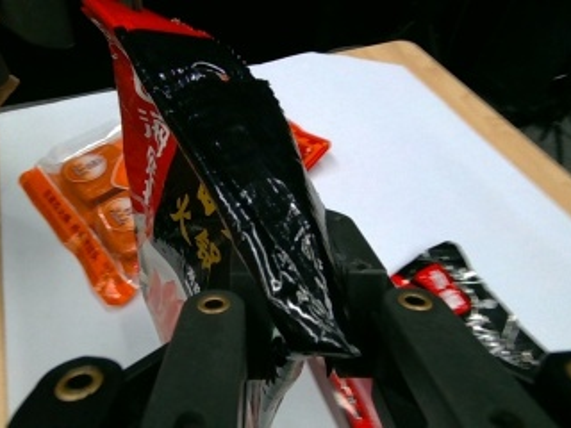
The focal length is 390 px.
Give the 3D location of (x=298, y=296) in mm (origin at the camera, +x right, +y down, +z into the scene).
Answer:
(2, 16, 75)

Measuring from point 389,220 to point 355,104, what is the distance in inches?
6.77

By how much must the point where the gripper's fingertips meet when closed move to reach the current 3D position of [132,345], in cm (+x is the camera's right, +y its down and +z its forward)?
(-11.2, 8.8, 16.3)

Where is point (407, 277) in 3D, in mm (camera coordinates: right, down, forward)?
(99, 52, 324)

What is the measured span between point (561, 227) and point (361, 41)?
124.0 cm

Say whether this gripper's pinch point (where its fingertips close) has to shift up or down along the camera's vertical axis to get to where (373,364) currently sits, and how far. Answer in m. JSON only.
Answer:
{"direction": "down", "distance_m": 0.021}

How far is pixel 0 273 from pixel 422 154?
0.423 meters

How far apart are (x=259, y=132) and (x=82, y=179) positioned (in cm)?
30.7

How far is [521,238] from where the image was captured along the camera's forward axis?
37.8 cm

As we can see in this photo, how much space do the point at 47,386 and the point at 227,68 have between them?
0.266ft

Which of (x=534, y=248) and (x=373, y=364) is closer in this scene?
(x=373, y=364)

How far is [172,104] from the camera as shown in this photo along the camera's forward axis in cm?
8.8

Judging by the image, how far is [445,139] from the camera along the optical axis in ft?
1.483

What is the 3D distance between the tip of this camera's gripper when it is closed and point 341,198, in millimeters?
277

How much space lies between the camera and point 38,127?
1.302 feet

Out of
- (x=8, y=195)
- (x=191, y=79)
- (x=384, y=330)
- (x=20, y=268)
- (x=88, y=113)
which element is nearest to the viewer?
(x=384, y=330)

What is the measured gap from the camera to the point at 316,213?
0.282 ft

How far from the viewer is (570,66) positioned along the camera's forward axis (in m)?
1.477

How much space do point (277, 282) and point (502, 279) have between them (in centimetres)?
33.3

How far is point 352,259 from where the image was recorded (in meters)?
0.083

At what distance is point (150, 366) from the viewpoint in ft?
0.215

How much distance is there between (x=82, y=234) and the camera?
0.318 m

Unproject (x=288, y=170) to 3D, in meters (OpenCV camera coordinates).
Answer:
(0.000, -0.010, 0.088)

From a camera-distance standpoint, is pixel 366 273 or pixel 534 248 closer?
pixel 366 273

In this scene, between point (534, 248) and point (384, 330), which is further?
point (534, 248)

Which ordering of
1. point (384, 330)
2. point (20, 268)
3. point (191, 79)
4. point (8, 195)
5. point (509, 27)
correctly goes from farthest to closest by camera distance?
point (509, 27) → point (8, 195) → point (20, 268) → point (191, 79) → point (384, 330)

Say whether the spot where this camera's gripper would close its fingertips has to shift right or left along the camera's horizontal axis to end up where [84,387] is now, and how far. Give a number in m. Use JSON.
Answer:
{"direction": "left", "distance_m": 0.030}
